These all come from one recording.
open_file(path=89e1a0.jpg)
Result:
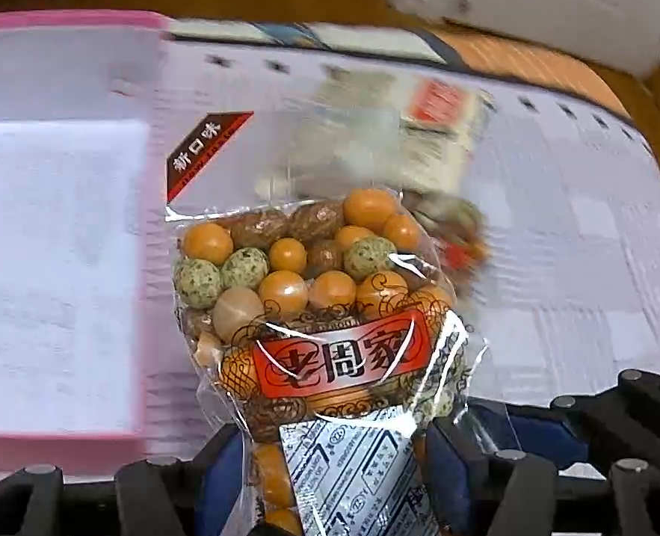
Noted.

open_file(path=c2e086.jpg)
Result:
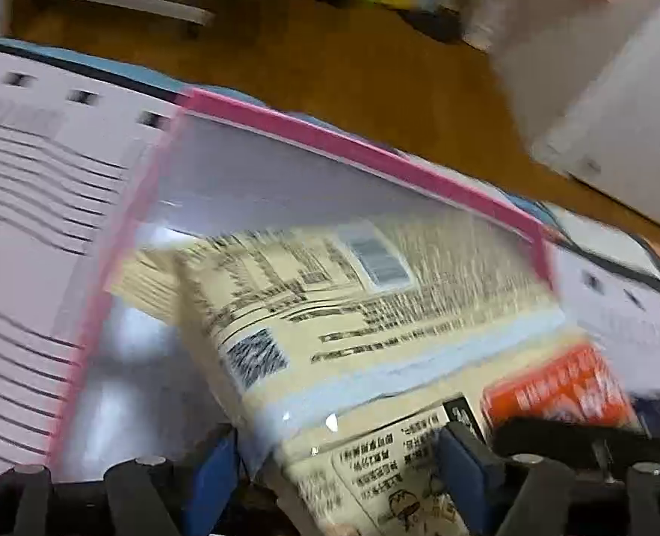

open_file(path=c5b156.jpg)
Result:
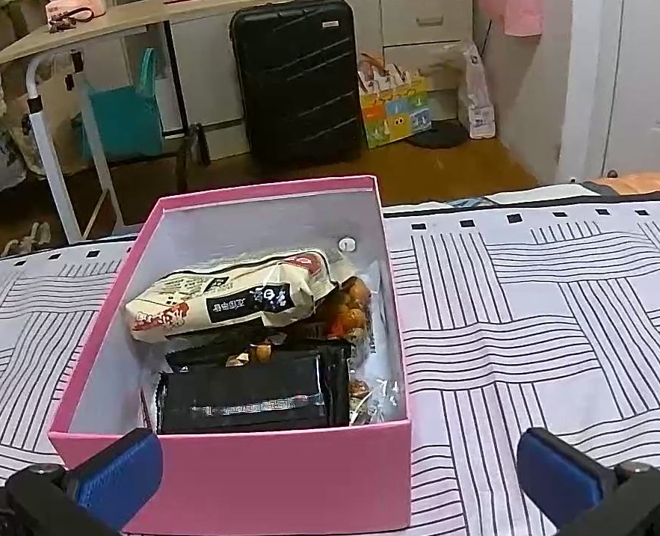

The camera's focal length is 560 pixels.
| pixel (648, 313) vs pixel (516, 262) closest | pixel (648, 313) |
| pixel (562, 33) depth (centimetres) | 126 |
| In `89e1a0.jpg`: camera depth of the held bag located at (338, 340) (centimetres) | 15 |
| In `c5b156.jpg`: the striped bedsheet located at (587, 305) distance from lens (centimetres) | 47 |
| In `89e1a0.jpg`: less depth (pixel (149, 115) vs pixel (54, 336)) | pixel (54, 336) |
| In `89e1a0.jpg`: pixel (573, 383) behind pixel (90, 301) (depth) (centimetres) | 6 |
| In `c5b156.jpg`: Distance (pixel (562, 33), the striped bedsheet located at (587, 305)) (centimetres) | 108 |
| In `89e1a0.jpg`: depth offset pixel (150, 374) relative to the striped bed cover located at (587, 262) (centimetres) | -14 |
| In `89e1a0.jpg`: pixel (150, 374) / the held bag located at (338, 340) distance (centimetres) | 21 |
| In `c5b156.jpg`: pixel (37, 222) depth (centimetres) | 150 |
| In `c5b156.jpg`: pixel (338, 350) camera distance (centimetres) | 35 |
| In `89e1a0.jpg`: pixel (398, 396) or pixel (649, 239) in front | pixel (398, 396) |
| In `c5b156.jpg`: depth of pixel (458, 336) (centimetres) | 45 |
